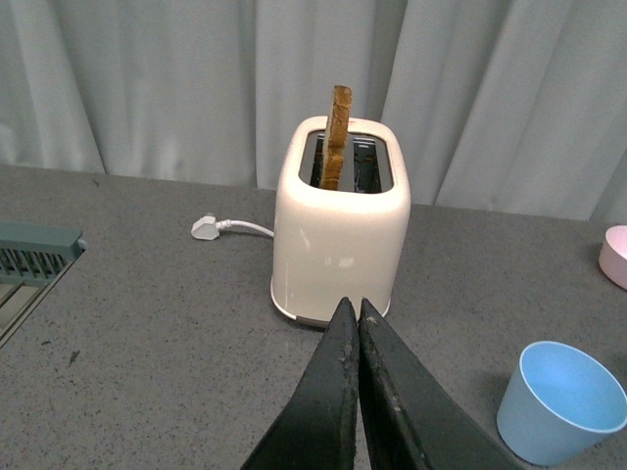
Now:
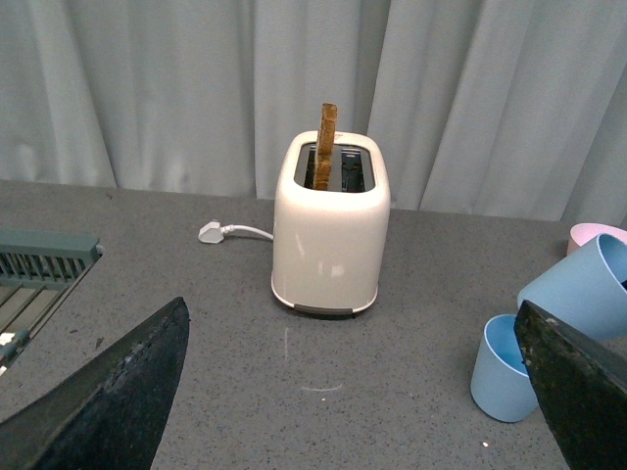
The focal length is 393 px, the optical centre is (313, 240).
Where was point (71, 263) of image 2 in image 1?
[51, 258]
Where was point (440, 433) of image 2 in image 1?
out of view
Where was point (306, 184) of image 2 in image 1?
[312, 180]
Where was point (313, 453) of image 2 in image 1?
out of view
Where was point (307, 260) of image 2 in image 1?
[312, 269]
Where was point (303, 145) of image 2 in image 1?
[310, 133]
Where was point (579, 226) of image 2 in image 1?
[615, 229]
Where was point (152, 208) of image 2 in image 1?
[142, 197]
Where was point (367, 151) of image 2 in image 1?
[383, 141]
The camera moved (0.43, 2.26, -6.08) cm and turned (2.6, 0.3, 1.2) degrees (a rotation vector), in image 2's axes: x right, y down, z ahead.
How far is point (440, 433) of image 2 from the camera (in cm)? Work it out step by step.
Match in image 1: out of view, so can't triangulate
Depth ≈ 37.4 cm
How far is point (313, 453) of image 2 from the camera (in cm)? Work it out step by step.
Match in image 1: out of view, so can't triangulate
Depth ≈ 35.1 cm
